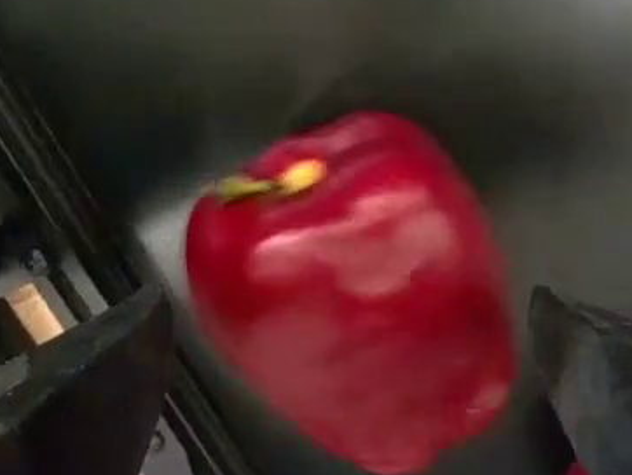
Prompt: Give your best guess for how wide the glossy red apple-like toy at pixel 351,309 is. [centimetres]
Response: About 6.4 centimetres across.

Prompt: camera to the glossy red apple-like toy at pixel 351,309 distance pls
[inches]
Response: It's about 4.5 inches away.

